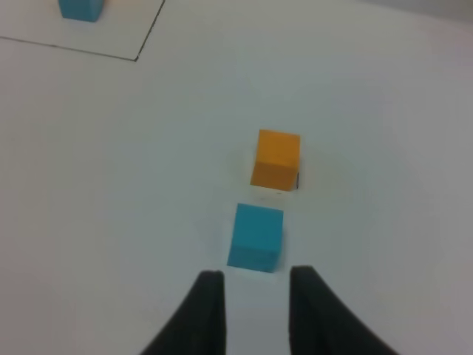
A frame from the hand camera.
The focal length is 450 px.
> From the fingertips, how far forward (along the gripper axis) is the orange cube seen at <276, 159>? [mm] Roughly is fine.
284 millimetres.
> Find: distance between gripper tips and the light blue cube seen at <255, 237>. [mm] Roughly is fine.
242 millimetres.
> Does the end effector have to travel left to line up with the orange cube seen at <276, 159>? Reply YES or NO.
NO.
